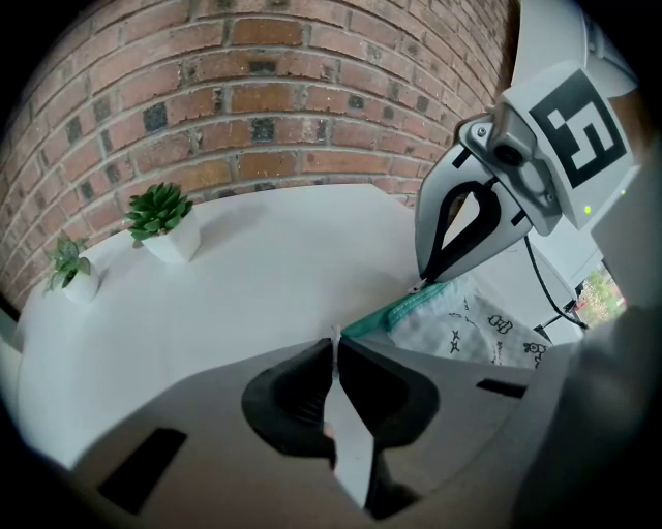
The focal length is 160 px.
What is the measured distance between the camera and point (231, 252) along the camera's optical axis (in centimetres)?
16.1

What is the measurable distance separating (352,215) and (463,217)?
2.217ft

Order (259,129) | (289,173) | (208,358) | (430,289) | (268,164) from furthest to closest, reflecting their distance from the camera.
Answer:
(289,173)
(268,164)
(259,129)
(430,289)
(208,358)

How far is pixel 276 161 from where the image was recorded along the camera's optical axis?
0.836 ft

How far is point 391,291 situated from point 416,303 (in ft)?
0.11

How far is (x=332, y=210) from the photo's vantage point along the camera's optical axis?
0.820 feet

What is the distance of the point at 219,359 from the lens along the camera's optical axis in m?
0.09

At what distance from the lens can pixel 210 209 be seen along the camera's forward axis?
0.22 m

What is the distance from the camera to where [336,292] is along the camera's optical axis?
0.464 ft

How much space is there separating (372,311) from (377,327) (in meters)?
0.02

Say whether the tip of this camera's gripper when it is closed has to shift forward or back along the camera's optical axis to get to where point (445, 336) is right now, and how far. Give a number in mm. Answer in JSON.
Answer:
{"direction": "back", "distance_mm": 18}

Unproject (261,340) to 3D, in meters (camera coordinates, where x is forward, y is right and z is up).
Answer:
(0.104, -0.053, -0.058)

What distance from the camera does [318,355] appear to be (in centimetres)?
8.4

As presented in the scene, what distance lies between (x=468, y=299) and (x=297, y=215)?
0.25 m

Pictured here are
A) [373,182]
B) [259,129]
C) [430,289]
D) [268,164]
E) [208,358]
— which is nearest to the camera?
[208,358]

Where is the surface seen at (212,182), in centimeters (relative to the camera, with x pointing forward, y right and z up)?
(22.6, -21.8, 14.9)

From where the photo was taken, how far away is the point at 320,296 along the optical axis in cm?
13.7

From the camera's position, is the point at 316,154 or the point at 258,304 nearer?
the point at 258,304

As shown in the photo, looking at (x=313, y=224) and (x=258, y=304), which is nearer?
(x=258, y=304)

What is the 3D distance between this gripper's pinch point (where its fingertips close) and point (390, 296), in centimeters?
6.3

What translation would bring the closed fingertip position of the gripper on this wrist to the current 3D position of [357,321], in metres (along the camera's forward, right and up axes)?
(0.006, 0.012, 0.008)

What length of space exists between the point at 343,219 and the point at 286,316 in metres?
0.17

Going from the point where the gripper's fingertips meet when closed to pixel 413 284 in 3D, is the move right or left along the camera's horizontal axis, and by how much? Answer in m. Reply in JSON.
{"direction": "right", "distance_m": 0.079}

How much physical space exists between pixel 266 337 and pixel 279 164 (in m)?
0.29

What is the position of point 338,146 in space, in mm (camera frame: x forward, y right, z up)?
(278, 14, 243)

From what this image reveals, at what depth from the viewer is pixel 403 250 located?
195 millimetres

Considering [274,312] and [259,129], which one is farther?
[259,129]
